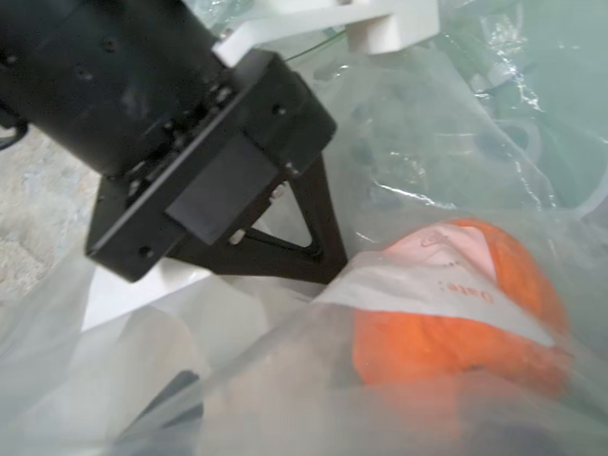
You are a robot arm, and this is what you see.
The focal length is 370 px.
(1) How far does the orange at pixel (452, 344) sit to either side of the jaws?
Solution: right: 0.041 m
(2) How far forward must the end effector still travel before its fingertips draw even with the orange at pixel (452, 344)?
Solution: ~0.021 m
